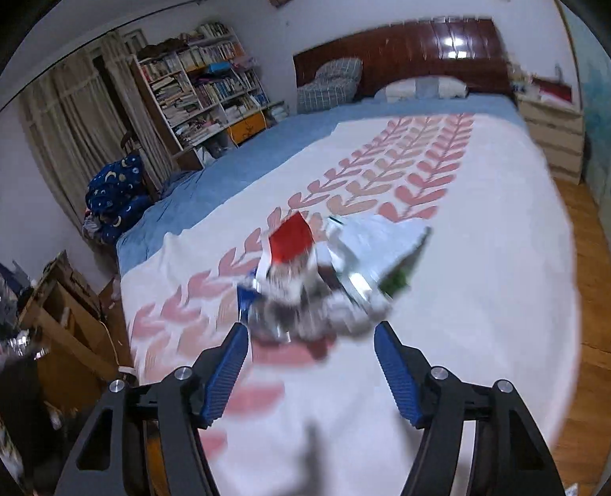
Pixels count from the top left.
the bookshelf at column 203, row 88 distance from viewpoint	203 centimeters
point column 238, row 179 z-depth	97 centimeters
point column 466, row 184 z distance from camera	38 centimeters
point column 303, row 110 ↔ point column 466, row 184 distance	179 centimeters
